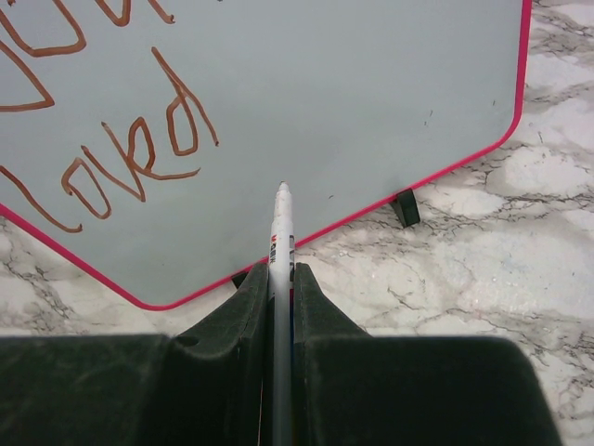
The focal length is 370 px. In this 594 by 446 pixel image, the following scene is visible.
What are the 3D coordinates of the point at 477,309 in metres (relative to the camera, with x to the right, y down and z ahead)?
(0.144, 0.069, 0.294)

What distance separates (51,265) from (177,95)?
27.9 cm

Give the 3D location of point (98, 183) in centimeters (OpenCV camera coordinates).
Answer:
(-12.7, -2.6, 23.0)

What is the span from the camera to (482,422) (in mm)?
30

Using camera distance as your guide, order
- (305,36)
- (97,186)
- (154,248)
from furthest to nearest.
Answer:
(154,248) > (97,186) > (305,36)

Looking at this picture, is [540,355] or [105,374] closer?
[105,374]

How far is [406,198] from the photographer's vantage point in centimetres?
29.1

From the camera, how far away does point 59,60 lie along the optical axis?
18.0 centimetres

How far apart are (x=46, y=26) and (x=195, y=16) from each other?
2.71 inches

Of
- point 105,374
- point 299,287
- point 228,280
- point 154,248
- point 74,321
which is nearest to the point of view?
point 105,374

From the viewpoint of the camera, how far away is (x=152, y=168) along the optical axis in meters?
0.233

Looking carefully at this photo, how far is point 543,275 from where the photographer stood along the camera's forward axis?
290 millimetres

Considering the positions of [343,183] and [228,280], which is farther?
[228,280]

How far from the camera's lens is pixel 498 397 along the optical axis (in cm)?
3.1

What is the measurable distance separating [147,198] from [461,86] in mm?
232

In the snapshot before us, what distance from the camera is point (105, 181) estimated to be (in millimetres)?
230

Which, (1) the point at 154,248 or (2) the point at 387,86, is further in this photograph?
(1) the point at 154,248

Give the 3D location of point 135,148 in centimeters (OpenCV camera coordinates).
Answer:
(-10.0, -4.7, 22.1)

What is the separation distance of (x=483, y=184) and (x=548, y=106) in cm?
9.3

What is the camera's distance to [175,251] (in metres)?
0.285

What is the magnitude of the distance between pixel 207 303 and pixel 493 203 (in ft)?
0.879

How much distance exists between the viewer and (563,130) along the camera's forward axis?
31.3 cm

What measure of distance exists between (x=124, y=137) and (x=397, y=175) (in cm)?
20.0
